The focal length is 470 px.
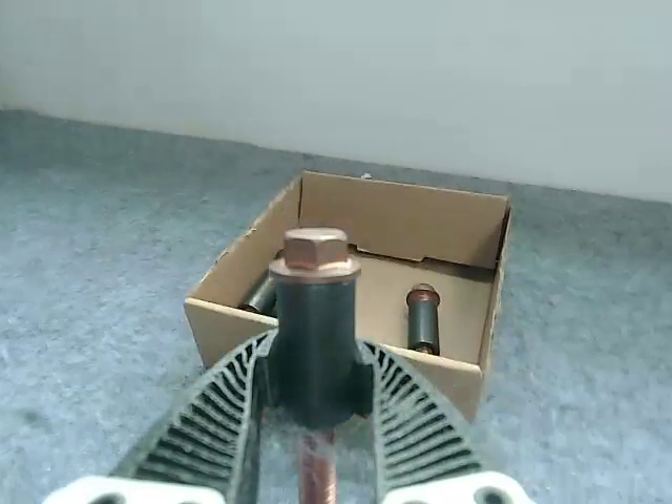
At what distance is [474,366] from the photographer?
0.203 m

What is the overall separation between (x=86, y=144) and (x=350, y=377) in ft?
1.831

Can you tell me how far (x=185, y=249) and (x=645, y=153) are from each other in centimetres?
38.1

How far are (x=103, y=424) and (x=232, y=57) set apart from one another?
375 millimetres

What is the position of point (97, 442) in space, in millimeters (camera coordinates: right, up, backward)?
(-125, -95, -236)

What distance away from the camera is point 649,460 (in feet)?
0.720

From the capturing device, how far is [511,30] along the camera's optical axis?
1.244ft

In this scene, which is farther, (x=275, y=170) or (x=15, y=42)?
(x=15, y=42)

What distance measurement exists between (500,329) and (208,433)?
23.7 centimetres

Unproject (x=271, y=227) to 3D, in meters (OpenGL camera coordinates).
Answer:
(-0.053, 0.017, -0.326)

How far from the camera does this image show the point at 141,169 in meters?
0.493

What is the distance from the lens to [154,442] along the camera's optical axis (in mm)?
82

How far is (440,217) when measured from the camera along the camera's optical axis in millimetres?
327

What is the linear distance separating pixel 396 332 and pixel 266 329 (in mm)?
92

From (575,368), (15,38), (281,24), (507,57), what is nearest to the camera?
(575,368)

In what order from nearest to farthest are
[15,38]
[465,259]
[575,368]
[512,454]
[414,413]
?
[414,413], [512,454], [575,368], [465,259], [15,38]

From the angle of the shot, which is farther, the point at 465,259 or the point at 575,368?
the point at 465,259

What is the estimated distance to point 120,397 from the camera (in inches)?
10.16

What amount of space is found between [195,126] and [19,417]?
0.382 meters

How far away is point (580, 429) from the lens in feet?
0.767

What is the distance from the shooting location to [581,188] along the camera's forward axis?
0.427m

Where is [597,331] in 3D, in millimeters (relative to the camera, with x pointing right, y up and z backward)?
(151, -48, -288)
